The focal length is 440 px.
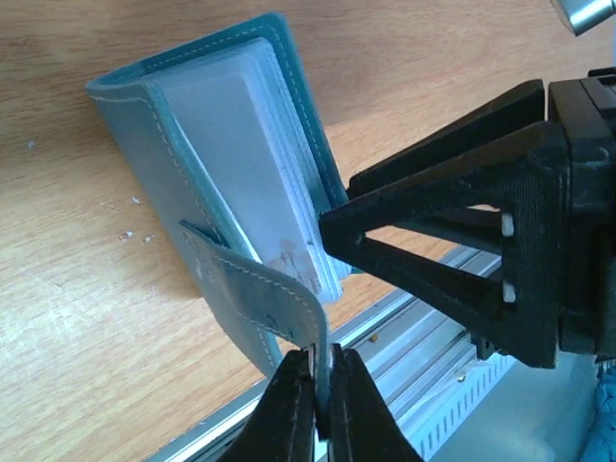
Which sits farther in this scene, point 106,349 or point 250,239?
point 106,349

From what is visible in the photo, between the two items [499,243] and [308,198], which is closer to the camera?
[308,198]

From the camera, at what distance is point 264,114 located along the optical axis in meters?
0.131

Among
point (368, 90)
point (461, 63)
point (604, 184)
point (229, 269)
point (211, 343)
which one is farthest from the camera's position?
point (461, 63)

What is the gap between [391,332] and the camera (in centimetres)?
31.1

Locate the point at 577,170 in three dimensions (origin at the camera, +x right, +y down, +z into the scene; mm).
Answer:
(60, -13, 95)

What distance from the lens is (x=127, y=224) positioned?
0.176m

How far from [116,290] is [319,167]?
9.7cm

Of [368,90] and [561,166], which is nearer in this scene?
[561,166]

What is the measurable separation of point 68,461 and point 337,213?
146 mm

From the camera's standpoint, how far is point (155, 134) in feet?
0.397

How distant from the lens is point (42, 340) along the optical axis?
0.537 ft

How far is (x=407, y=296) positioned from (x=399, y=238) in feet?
0.155

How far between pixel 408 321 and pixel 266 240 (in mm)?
203

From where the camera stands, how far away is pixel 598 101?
0.116 metres

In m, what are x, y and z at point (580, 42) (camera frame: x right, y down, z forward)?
(0.285, -0.197, 0.444)

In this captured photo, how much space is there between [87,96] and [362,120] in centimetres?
14.7

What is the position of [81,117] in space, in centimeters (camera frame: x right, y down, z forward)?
(-8.1, -4.1, 15.8)

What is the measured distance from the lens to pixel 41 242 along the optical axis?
0.516ft

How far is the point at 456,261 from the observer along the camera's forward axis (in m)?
0.351

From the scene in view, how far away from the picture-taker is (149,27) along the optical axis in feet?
0.548

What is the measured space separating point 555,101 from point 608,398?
2.465 ft

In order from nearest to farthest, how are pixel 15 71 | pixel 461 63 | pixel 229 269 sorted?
pixel 229 269
pixel 15 71
pixel 461 63
